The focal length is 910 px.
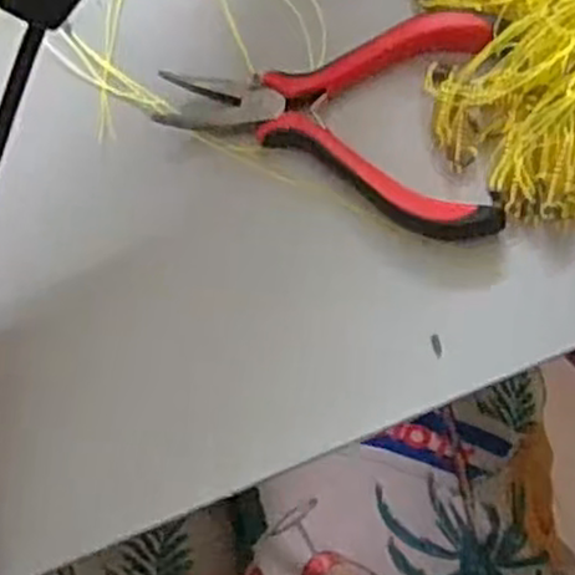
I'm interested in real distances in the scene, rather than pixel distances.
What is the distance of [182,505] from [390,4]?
188 millimetres

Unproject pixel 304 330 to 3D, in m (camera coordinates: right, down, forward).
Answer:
(0.006, 0.015, 0.309)

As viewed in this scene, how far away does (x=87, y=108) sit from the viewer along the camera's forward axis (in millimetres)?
319

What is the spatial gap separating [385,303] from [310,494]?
0.760 feet

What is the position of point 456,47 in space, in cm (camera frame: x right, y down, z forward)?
(5.7, -8.1, 30.8)

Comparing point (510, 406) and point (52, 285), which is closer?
point (52, 285)

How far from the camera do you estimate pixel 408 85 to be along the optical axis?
12.31 inches

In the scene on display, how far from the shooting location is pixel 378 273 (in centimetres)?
30.7

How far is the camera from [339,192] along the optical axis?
31.3 cm

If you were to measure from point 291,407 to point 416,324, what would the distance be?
5.0cm

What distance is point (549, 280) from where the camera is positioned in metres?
0.302

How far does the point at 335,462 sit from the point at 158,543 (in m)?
0.107

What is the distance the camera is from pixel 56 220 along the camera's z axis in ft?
1.006

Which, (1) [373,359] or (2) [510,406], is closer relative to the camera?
(1) [373,359]

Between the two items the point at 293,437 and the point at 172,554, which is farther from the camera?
the point at 172,554

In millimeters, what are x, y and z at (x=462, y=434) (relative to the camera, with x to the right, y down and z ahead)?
(94, 79, 483)

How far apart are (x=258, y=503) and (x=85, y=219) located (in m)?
0.271

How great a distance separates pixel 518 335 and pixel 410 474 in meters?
0.203

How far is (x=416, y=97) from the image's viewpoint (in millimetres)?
313

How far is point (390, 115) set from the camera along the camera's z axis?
31.3 centimetres

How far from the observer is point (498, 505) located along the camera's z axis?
0.477 meters
